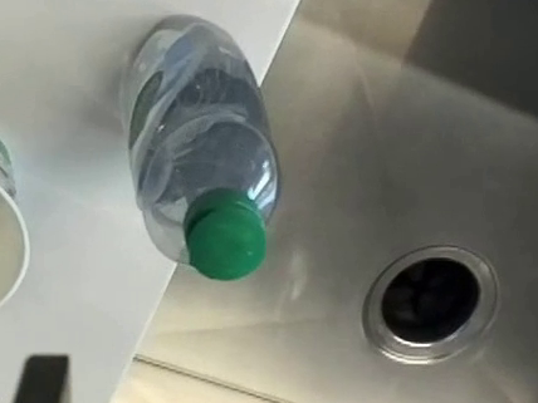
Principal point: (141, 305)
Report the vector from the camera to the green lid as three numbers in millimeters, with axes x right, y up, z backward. (31, 23, -339)
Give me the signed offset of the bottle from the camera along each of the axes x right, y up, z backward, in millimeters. (25, 51, -361)
